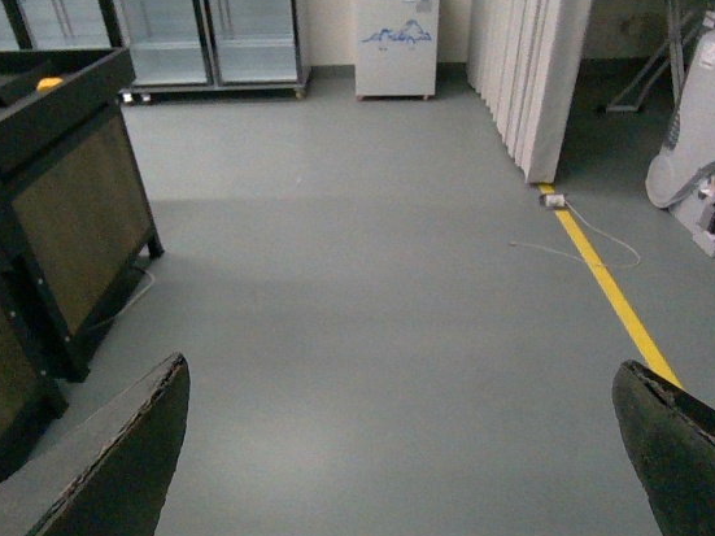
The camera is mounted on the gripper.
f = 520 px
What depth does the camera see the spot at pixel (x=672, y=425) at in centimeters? 8.3 centimetres.
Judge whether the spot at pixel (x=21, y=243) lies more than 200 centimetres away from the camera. No.
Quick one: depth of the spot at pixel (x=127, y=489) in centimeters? 7.8 centimetres.
